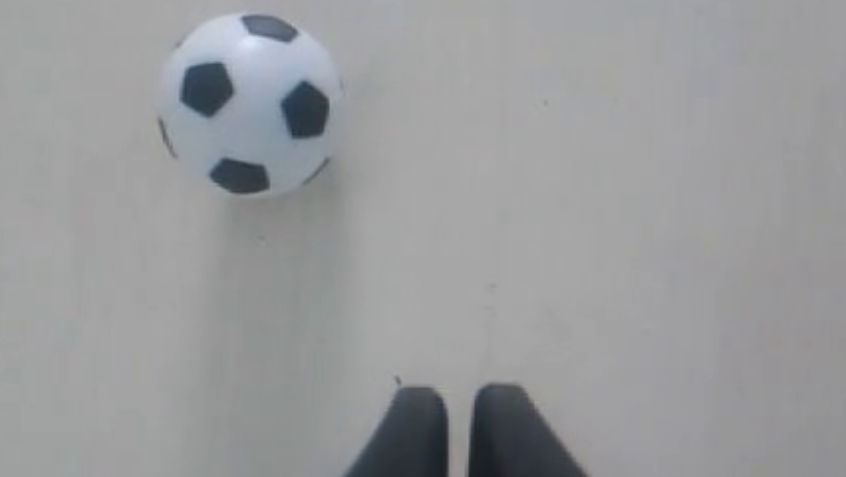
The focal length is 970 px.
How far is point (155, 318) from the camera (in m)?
0.212
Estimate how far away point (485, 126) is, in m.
0.193
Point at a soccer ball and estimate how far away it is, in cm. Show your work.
Pixel: (247, 104)
Edge pixels: (157, 98), (338, 110)
Span in pixels = √((338 - 157)² + (110 - 98)²) = 181 px
Real span ≈ 3.2 cm
Distance from the camera = focal length × real span / span in pixels = 970 × 3.2 / 181 = 17.1 cm
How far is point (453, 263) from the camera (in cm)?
19.4
